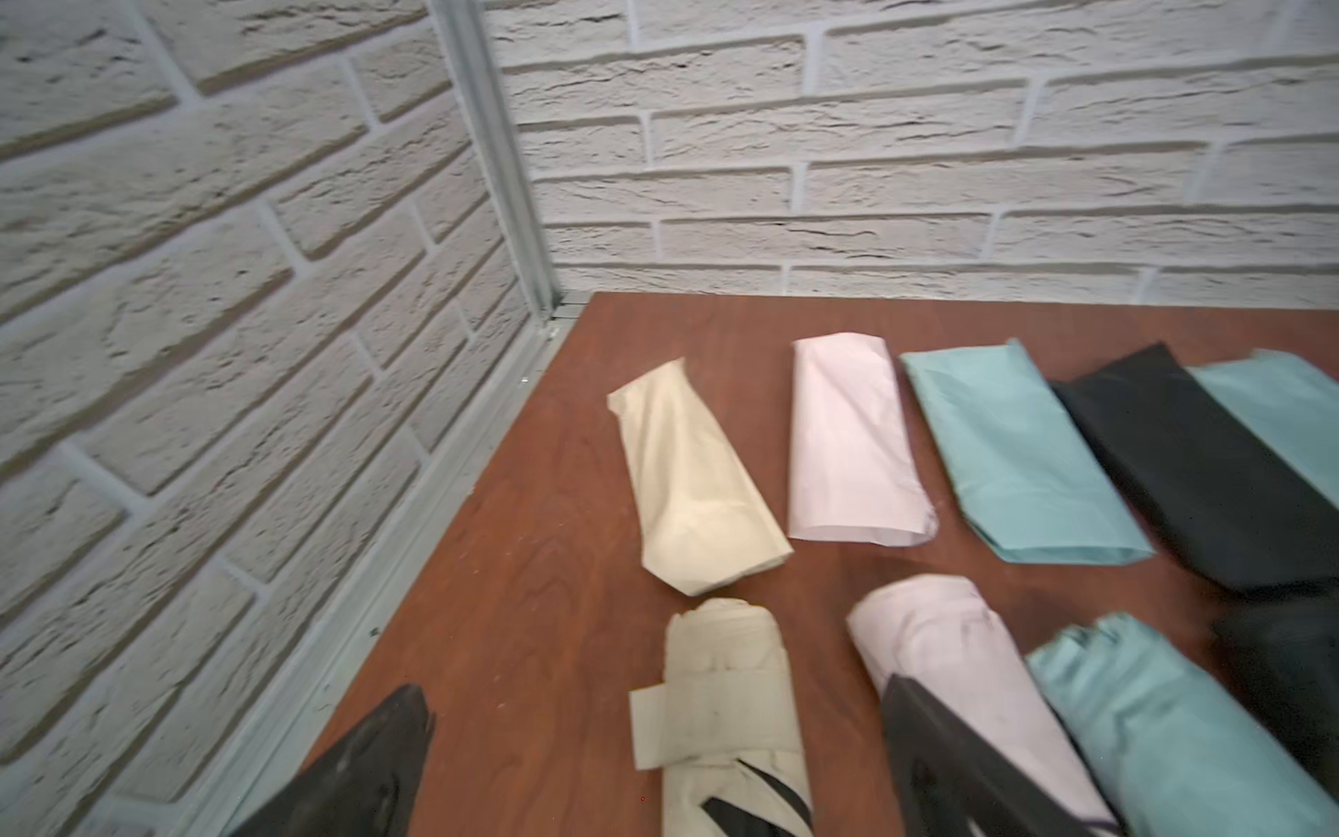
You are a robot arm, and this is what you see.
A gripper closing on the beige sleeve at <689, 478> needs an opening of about 7.9 centimetres.
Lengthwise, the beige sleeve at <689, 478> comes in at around 16.3 centimetres.
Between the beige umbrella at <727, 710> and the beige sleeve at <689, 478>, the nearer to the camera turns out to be the beige umbrella.
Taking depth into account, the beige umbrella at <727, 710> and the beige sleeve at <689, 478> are 13.4 centimetres apart.
